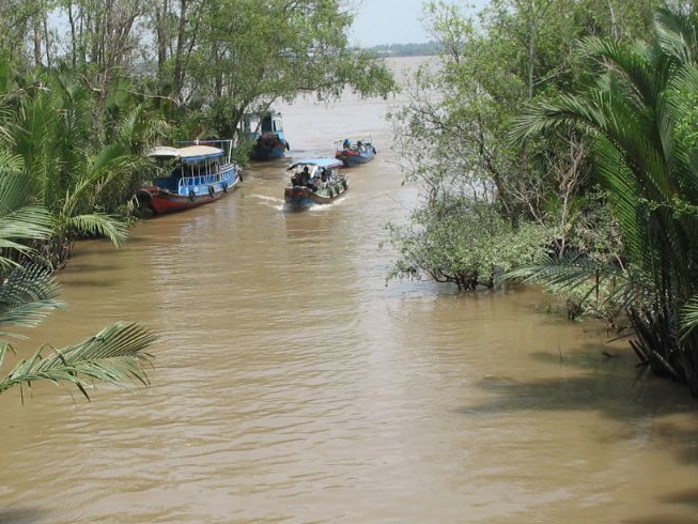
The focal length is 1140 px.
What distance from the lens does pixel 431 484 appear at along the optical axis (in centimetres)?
905

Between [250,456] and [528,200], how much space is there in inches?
374

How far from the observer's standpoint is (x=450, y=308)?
1654 cm

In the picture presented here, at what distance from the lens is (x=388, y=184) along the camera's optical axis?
36.2 metres

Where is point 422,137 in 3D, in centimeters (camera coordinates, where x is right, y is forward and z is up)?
(118, 1905, 203)

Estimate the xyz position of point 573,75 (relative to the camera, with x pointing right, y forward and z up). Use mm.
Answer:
(2926, 15635, 2449)

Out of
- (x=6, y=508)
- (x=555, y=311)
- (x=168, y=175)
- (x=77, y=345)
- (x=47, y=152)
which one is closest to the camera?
(x=77, y=345)

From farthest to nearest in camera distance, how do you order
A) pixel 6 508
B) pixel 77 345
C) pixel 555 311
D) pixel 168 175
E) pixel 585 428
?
pixel 168 175, pixel 555 311, pixel 585 428, pixel 6 508, pixel 77 345

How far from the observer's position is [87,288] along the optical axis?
19253 mm

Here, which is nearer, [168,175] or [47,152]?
[47,152]

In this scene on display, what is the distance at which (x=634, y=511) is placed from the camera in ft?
27.9

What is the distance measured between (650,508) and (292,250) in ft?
49.1

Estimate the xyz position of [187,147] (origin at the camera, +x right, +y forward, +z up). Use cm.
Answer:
(-471, 3317, 335)

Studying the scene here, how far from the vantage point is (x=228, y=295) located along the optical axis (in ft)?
59.5

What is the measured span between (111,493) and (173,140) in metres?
25.5

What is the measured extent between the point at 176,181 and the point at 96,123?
4513mm

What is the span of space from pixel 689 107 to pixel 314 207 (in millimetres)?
20804

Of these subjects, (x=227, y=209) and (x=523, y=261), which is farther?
(x=227, y=209)

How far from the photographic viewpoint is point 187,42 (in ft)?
127

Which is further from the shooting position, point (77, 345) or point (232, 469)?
point (232, 469)

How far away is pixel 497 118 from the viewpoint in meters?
18.1

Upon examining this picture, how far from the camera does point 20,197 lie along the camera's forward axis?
23.7 feet

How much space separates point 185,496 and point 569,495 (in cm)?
293
